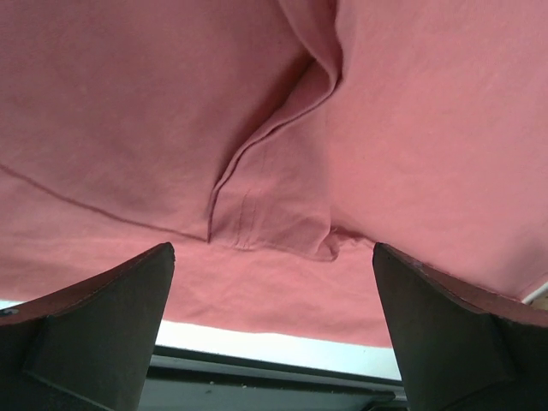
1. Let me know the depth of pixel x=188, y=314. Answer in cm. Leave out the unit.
22.8
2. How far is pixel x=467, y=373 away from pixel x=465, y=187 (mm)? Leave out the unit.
195
